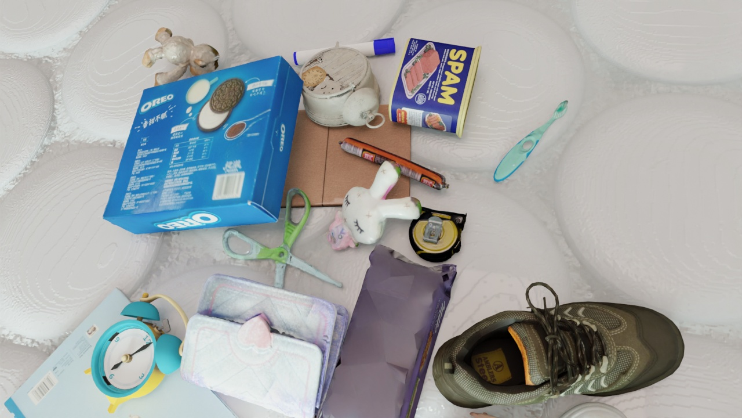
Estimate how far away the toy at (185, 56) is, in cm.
76.8
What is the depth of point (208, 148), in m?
0.633
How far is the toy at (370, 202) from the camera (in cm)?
61.6
